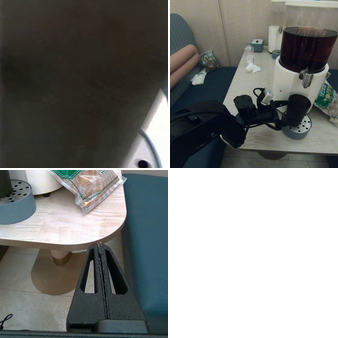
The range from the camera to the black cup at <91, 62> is 0.10 metres.
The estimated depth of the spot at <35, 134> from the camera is 0.12 metres.
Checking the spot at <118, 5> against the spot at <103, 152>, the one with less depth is the spot at <118, 5>.
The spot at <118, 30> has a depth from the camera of 0.09 metres.
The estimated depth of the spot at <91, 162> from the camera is 0.13 metres.
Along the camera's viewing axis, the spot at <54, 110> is 0.11 metres out.
